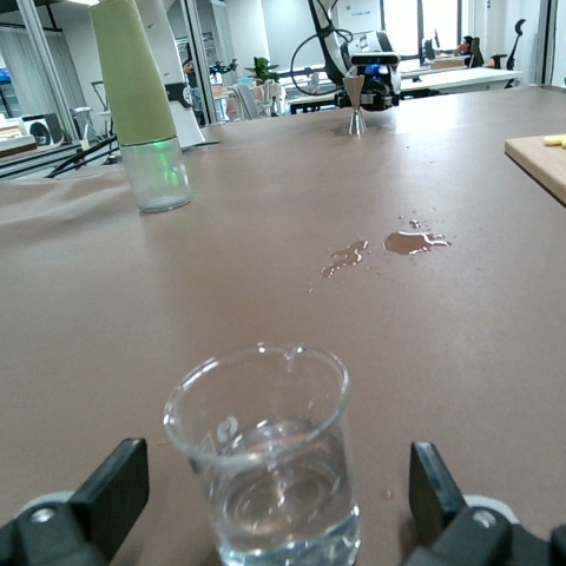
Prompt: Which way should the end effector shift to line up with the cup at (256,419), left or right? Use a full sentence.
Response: Relative to the end effector, the cup at (256,419) falls on the left.

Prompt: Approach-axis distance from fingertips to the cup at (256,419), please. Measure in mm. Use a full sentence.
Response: To be level with the cup at (256,419), the gripper must still advance 35 millimetres.

